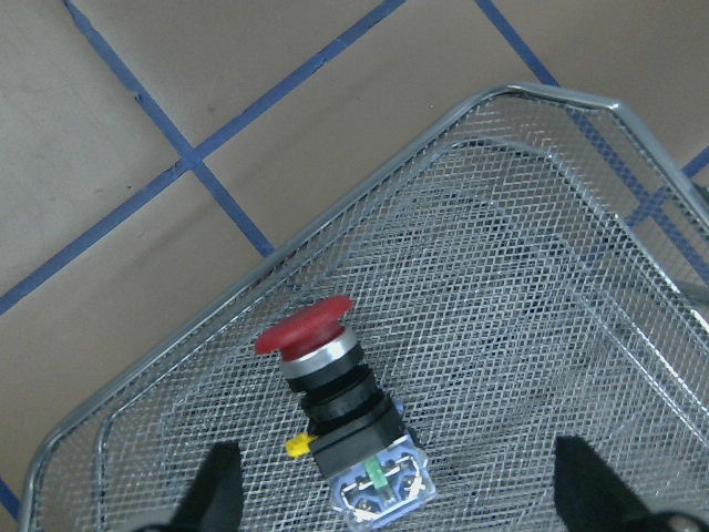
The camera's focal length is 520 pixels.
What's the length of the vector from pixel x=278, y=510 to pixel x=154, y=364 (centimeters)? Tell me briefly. The vector from pixel x=278, y=510 to pixel x=154, y=364 has a length of 15.0 centimeters.
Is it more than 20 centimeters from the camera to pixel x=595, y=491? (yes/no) No.
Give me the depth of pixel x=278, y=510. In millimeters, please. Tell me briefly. From the viewpoint of this photo, pixel x=278, y=510 is 316 millimeters away.
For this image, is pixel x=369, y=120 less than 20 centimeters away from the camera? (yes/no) No.
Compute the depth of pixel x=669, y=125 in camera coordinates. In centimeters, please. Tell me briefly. Pixel x=669, y=125 appears at a camera distance of 38.2 centimeters.
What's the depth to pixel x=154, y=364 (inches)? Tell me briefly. The camera is separated from pixel x=154, y=364 by 8.6 inches.
